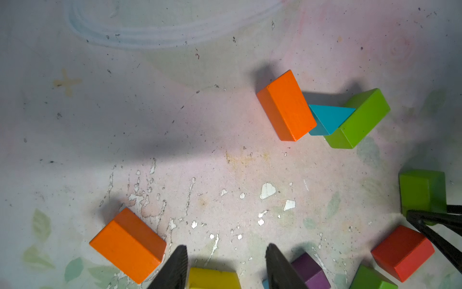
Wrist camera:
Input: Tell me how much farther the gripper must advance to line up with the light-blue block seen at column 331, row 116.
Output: About 10.3 centimetres
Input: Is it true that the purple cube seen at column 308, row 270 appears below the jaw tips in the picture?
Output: Yes
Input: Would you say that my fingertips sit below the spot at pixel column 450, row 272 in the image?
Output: No
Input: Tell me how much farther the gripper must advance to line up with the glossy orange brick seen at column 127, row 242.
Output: About 3.6 centimetres
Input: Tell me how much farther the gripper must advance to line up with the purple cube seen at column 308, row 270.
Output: About 4.9 centimetres
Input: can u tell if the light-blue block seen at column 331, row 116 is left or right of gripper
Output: Right
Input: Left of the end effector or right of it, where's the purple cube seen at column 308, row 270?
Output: Right
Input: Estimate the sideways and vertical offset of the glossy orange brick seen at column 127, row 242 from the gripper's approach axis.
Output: Left 9.2 centimetres, then down 4.9 centimetres
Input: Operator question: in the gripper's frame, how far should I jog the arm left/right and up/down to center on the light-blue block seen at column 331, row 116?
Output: Right 10.9 centimetres, then up 4.2 centimetres
